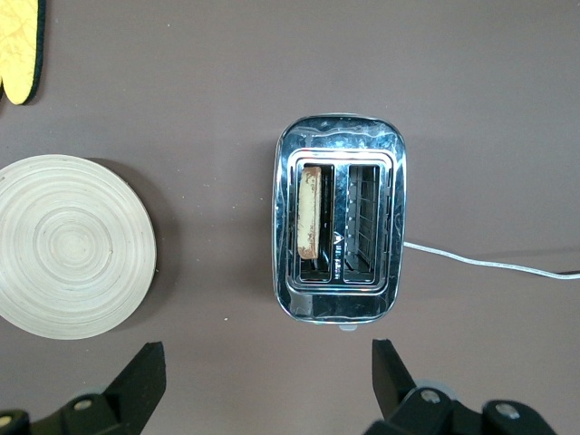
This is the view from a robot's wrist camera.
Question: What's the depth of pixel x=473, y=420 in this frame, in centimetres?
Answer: 10.0cm

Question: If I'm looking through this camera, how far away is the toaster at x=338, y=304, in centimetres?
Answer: 41.6cm

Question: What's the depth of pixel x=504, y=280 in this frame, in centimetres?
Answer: 59.7cm

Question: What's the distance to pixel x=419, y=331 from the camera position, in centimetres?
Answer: 60.9cm

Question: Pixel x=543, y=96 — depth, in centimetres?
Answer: 56.1cm

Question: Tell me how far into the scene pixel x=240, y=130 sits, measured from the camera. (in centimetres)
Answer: 56.9cm

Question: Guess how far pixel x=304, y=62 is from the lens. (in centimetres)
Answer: 55.6cm

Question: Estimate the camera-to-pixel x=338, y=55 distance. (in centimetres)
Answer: 55.5cm

